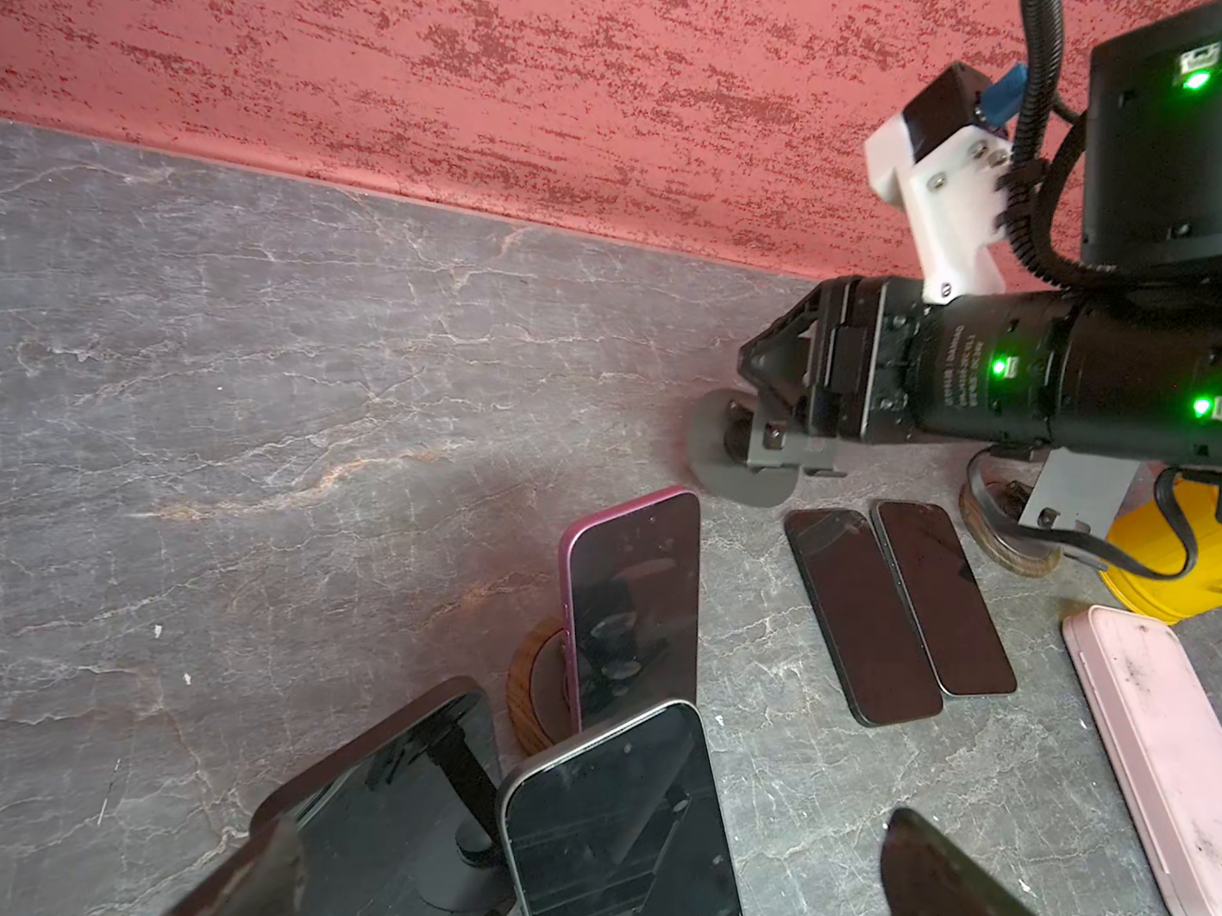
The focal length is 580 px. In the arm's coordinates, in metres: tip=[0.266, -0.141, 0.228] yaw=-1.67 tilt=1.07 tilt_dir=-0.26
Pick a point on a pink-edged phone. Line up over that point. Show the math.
Pink-edged phone: at (630, 548)
Going straight down, the gripper lands at: (471, 899)
Gap right in the image ≈ 0.045 m
Gap up in the image ≈ 0.112 m
Image right, in the arm's axes = (cos(yaw), sin(yaw)) = (cos(-1.67), sin(-1.67)) = (-0.099, -0.995)
Image up, in the arm's axes = (-sin(yaw), cos(yaw)) = (0.995, -0.099)
Move = gap right × image right + gap up × image up = 0.045 × (-0.099, -0.995) + 0.112 × (0.995, -0.099) = (0.107, -0.056) m
New position = tip + move = (0.266, -0.141) + (0.107, -0.056) = (0.373, -0.197) m
Length of the move = √(0.107² + (-0.056)²) = 0.121 m
Already lined up (within 0.02 m)? 0.121 ≥ 0.02, so no
